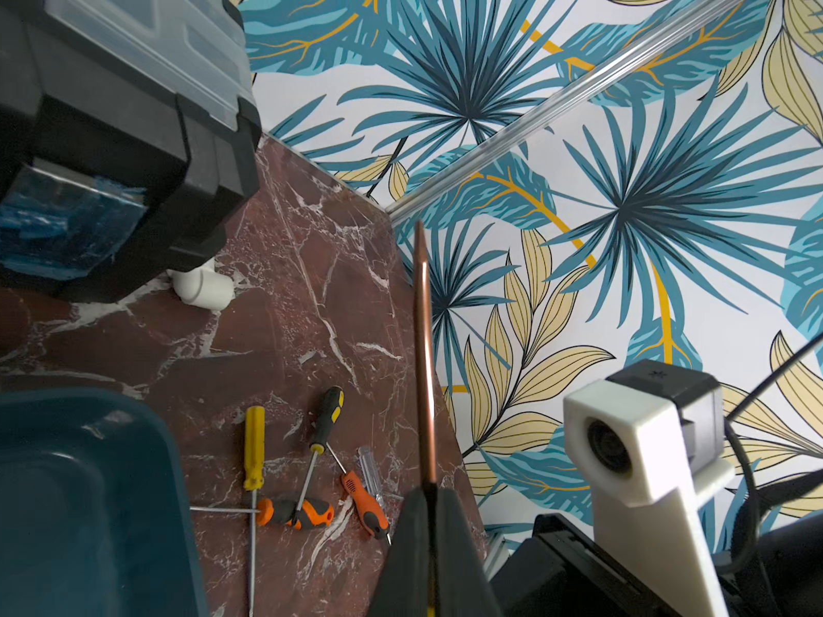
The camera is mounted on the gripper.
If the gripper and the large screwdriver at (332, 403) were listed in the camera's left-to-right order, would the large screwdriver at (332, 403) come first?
yes
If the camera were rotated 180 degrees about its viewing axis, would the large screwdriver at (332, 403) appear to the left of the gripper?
no
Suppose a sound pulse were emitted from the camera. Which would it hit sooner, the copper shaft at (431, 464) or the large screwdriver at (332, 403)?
the copper shaft
